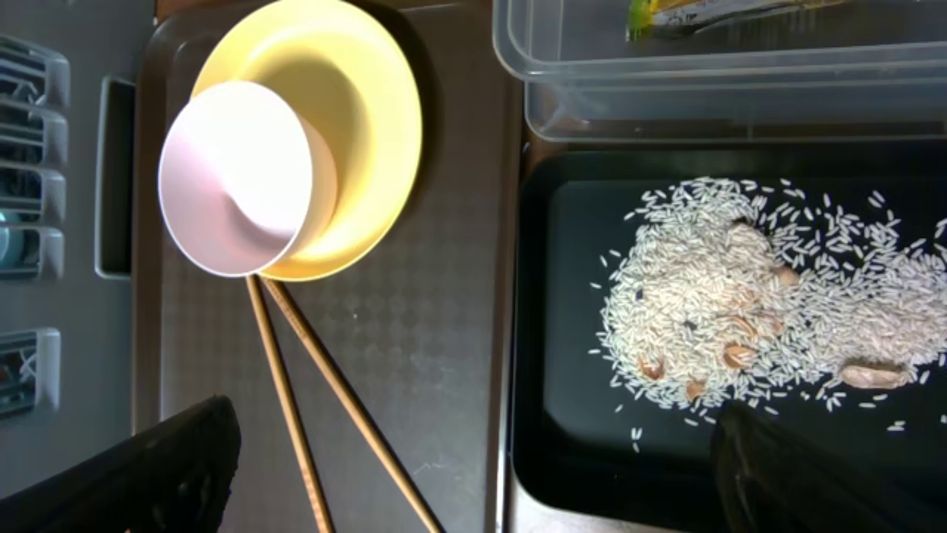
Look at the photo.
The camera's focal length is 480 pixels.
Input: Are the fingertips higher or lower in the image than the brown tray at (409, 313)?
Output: lower
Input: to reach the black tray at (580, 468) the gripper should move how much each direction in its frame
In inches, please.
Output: right by 2.6 in; down by 6.1 in; forward by 5.3 in
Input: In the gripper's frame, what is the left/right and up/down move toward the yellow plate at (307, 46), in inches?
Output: left by 4.4 in; up by 2.8 in
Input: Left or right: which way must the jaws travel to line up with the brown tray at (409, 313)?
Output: left
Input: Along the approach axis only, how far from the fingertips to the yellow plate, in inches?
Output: 11.2 in
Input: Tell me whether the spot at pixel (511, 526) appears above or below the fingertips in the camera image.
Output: below
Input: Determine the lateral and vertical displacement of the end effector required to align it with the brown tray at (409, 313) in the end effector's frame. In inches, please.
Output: left by 1.6 in; down by 3.5 in
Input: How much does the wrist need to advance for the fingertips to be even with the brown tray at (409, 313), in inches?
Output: 7.9 in
